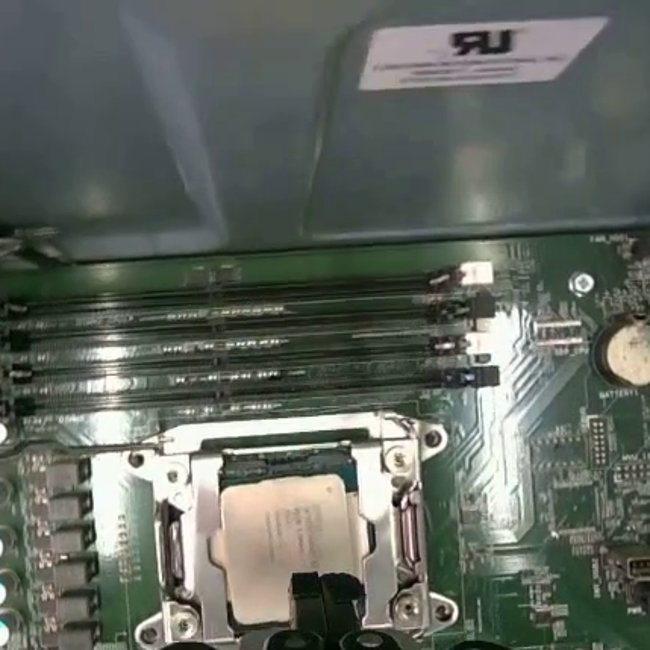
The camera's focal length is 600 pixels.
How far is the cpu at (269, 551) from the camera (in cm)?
18.2
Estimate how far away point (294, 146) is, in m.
0.112
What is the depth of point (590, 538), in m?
0.194
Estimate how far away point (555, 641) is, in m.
0.193
